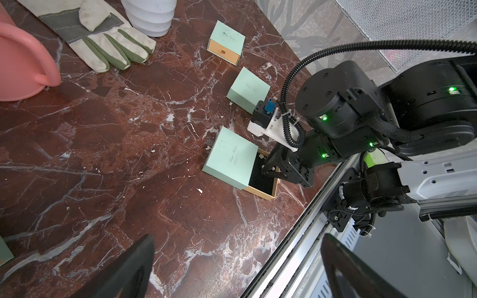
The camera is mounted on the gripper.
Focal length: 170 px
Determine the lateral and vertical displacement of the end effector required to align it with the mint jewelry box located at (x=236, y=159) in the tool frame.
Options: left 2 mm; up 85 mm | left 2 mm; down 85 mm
left 2 mm; down 85 mm
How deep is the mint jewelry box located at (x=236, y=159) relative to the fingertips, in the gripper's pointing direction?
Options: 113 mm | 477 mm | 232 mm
232 mm
